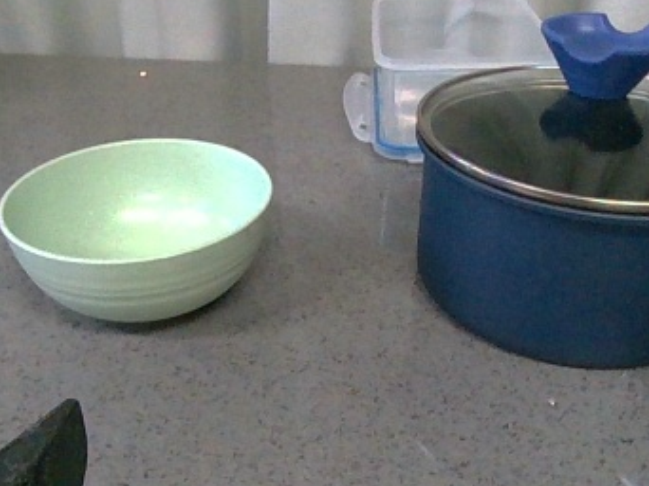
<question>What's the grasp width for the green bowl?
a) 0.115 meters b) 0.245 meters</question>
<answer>a) 0.115 meters</answer>
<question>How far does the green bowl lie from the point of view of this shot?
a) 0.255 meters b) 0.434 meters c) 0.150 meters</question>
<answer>b) 0.434 meters</answer>
